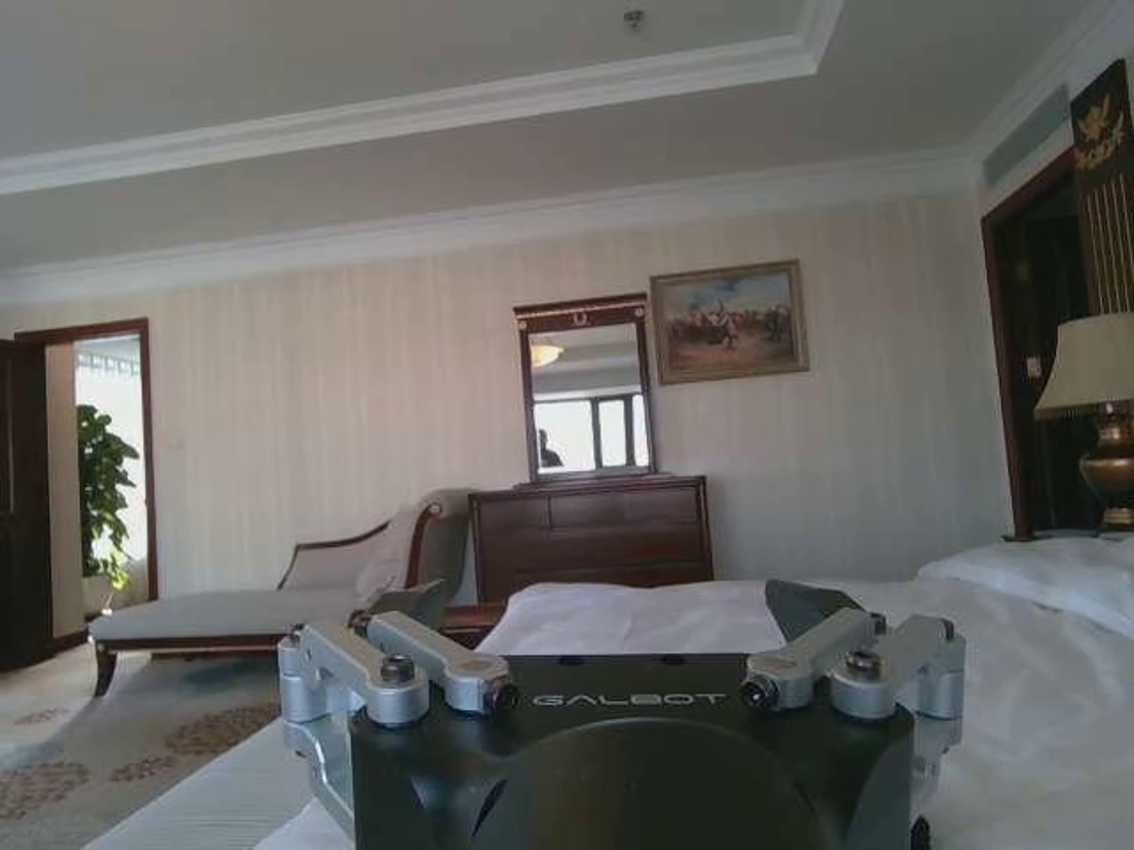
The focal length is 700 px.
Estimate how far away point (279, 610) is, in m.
3.352
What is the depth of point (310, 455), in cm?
405.5
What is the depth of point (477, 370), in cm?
394.6
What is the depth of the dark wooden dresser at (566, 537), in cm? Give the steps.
Physical size ≈ 112.9 cm
Endpoints: (475, 547), (708, 524)
Apparent size = √((708 − 475)² + (547 − 524)²) = 234 px
Depth = focal length × physical size ÷ apparent size = 700 × 112.9 ÷ 234 = 337.7 cm
